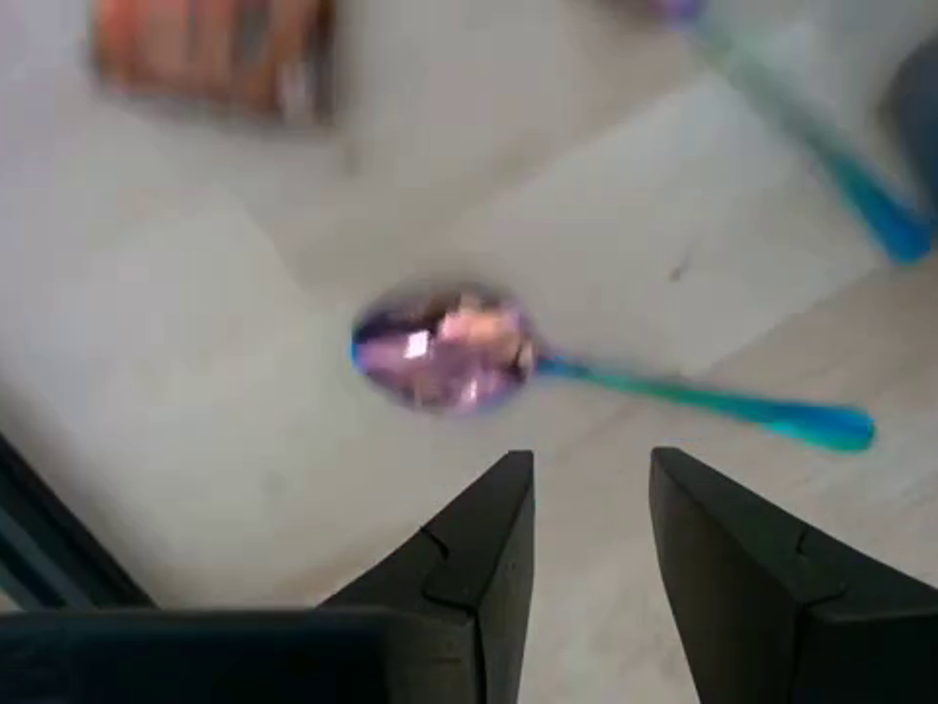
> Dragging the teal spoon handle at (829, 427) to the left in the image: toward the centre or away from the centre?
toward the centre
> Suppose the planner flips the frame vertically. Which side, right or left, holds the teal spoon handle at (829, 427)?
right
